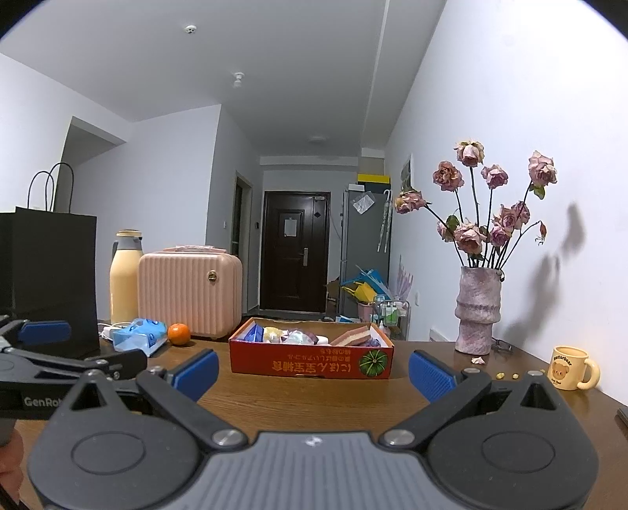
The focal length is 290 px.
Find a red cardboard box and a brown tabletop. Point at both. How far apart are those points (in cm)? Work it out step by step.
Red cardboard box: at (310, 363), depth ≈ 55.8 cm
Brown tabletop: at (314, 396), depth ≈ 48.4 cm
Difference in the image plane ≈ 4.2 cm
Depth difference = 55.8 - 48.4 = 7.4 cm
Distance = √(difference in the image plane² + depth difference²) = √(4.2² + 7.4²) = 8.5 cm
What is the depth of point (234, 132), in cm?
333.7
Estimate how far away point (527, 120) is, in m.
0.639
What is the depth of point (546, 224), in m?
0.636
